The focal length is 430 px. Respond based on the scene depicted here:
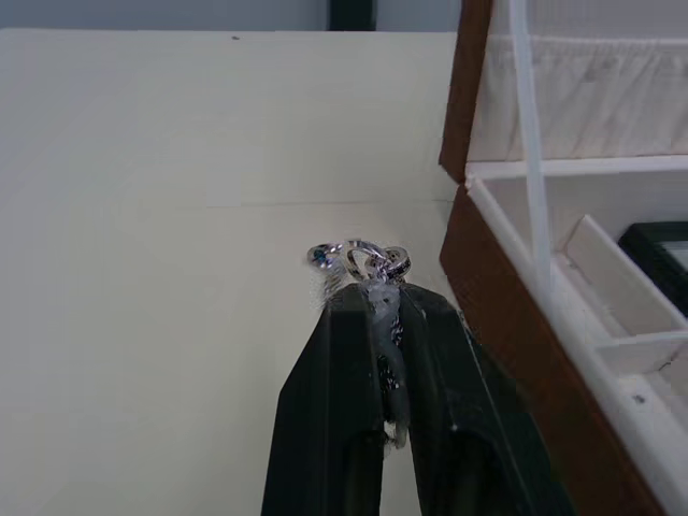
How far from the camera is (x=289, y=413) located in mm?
64

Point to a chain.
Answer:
[360, 261]

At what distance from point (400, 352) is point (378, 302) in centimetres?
1.1

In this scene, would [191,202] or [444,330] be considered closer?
[444,330]

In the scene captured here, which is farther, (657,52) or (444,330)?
(657,52)

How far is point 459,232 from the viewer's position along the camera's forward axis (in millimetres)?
217

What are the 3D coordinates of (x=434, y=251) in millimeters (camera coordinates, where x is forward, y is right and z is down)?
(255, 55, -4)

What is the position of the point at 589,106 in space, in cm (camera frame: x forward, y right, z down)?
(21.6, 12.6, -7.7)

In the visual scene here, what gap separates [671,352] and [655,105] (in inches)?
5.17

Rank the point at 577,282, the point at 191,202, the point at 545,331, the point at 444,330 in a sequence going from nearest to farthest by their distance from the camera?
the point at 444,330, the point at 545,331, the point at 577,282, the point at 191,202

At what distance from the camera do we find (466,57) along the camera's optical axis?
0.18 metres

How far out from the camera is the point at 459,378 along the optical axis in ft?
0.21

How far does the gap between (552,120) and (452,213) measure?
0.225 feet

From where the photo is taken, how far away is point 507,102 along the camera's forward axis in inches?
8.19

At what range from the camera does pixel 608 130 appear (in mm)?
224

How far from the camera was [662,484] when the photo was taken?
10.6 cm

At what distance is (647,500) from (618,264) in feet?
0.43

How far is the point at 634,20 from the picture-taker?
0.658 ft
